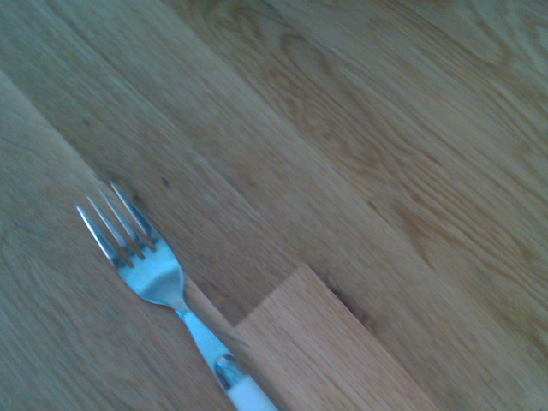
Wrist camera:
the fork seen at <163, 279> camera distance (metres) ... 0.263
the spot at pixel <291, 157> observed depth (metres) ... 0.296
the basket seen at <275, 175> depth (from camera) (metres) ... Not visible.
